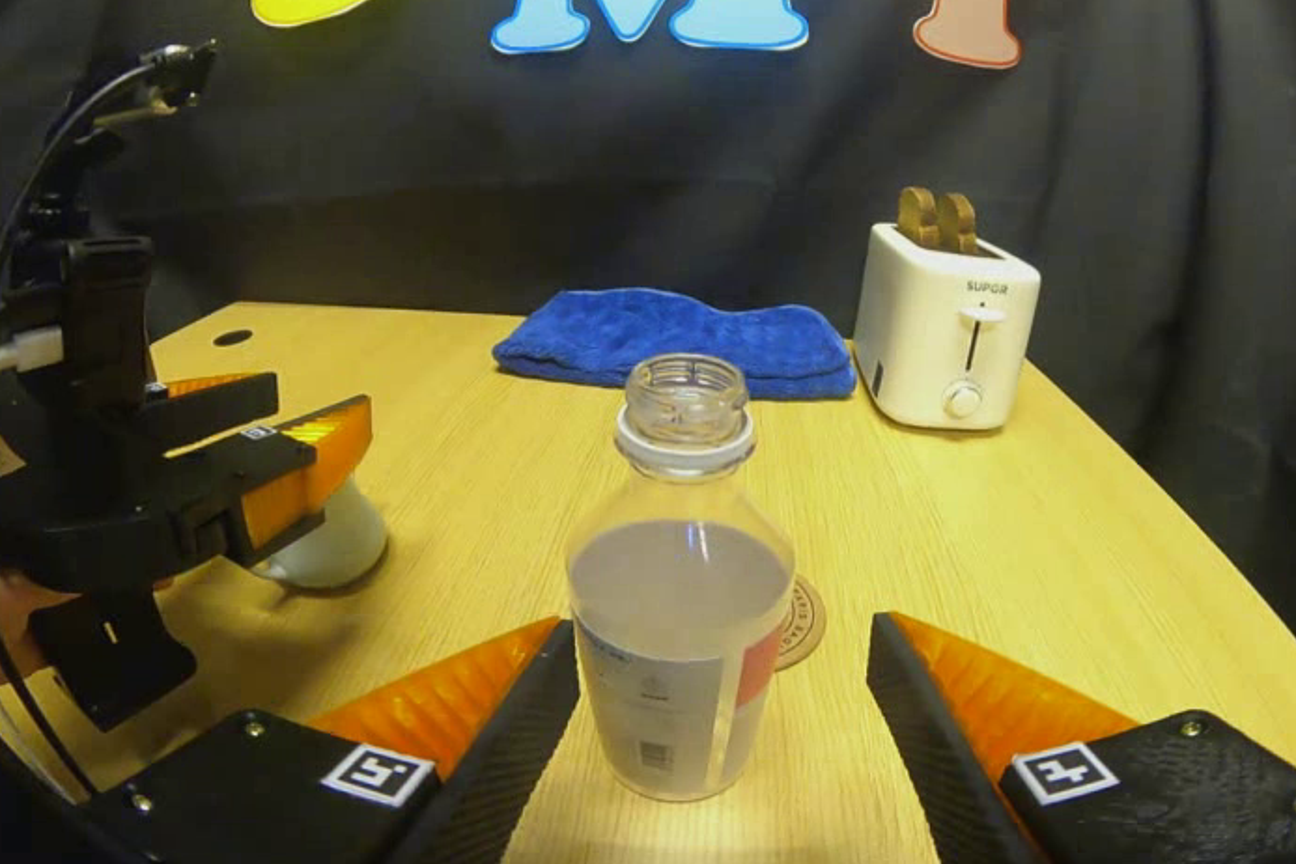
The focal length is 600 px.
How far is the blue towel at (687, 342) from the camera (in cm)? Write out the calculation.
True span ≈ 31.1 cm
Opposite edges: (516, 329), (849, 355)
Apparent span = sqrt((849 - 516)^2 + (355 - 329)^2) = 334 px
Depth = focal length * true span / apparent span = 600 * 31.1 / 334 = 55.9 cm
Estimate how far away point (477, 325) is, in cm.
61.9
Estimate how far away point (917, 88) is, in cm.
53.5
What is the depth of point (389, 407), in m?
0.444
